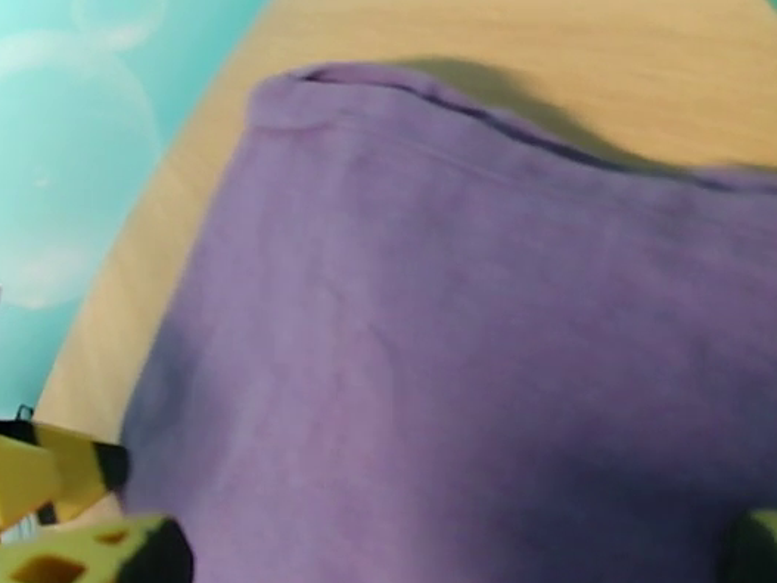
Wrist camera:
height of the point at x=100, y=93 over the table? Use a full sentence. Measured up from the table, the point at x=100, y=93 is at 7.7 centimetres.
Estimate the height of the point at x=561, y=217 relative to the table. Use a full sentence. The point at x=561, y=217 is 1.5 centimetres above the table.
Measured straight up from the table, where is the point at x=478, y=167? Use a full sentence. The point at x=478, y=167 is 2.1 centimetres above the table.
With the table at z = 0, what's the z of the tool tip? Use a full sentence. The tool tip's height over the table is 6.5 centimetres.
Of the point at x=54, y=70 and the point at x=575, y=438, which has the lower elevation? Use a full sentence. The one that's lower is the point at x=575, y=438.
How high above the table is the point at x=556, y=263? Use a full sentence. Measured up from the table, the point at x=556, y=263 is at 1.5 centimetres.
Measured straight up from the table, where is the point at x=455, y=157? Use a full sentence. The point at x=455, y=157 is 2.3 centimetres above the table.
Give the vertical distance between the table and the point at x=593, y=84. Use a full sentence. Relative to the table, the height of the point at x=593, y=84 is 0.0 centimetres.
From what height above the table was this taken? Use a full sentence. The camera is 14.8 centimetres above the table.
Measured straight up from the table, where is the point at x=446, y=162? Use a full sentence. The point at x=446, y=162 is 2.3 centimetres above the table.
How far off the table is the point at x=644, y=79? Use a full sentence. The point at x=644, y=79 is 0.0 centimetres above the table.
